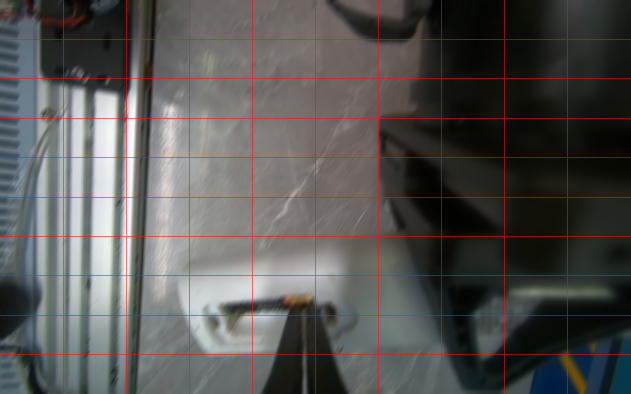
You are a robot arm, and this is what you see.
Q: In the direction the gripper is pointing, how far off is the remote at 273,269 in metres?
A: 0.008m.
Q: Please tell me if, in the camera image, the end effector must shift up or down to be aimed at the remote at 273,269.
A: Up.
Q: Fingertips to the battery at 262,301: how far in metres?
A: 0.020m.
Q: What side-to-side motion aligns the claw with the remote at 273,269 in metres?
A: 0.014m to the left.
